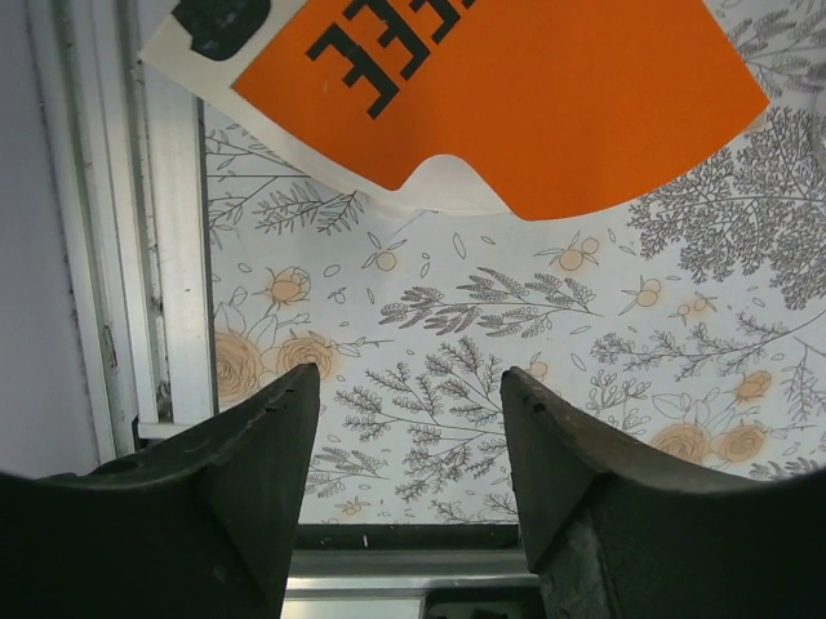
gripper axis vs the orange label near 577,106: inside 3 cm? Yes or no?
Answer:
no
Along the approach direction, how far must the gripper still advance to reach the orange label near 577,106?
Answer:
0.071 m
